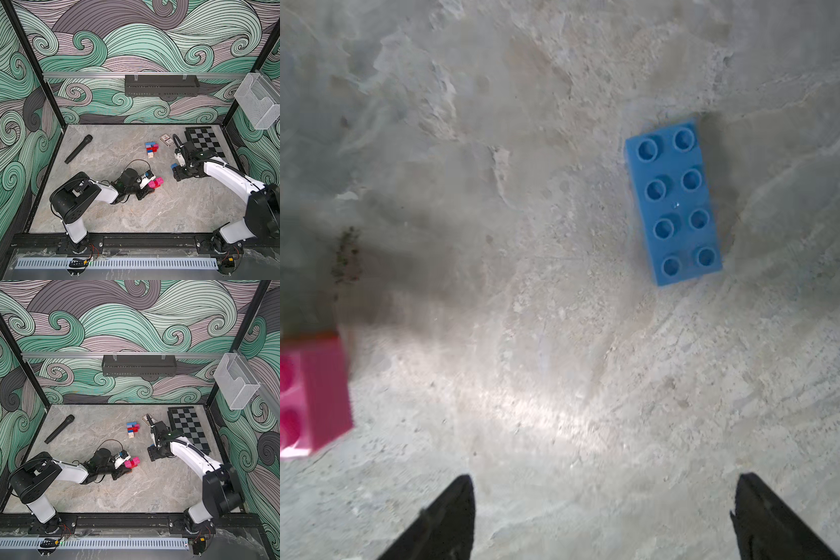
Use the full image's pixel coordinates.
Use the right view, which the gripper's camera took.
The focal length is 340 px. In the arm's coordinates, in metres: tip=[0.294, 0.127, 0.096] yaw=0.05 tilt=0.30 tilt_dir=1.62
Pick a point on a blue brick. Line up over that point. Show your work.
Blue brick: at (674, 201)
Going straight down, the gripper lands at: (601, 371)
Error right in the image ~ 0.032 m
Error up in the image ~ 0.080 m
Image right, in the arm's axes = (cos(yaw), sin(yaw)) = (cos(0.05), sin(0.05)) = (0.999, 0.050)
Image up, in the arm's axes = (-sin(yaw), cos(yaw)) = (-0.050, 0.999)
Move = error right * image right + error up * image up = 0.032 * (0.999, 0.050) + 0.080 * (-0.050, 0.999) = (0.028, 0.082) m
Goal = tip + move = (0.294, 0.127) + (0.028, 0.082) = (0.322, 0.209) m
Length of the move = sqrt(0.028**2 + 0.082**2) = 0.087 m
Lined up before the move (within 0.02 m)? 0.087 >= 0.02, so no
